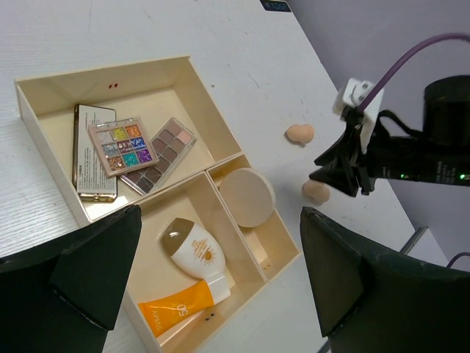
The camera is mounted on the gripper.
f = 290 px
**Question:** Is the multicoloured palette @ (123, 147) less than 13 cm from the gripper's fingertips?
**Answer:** No.

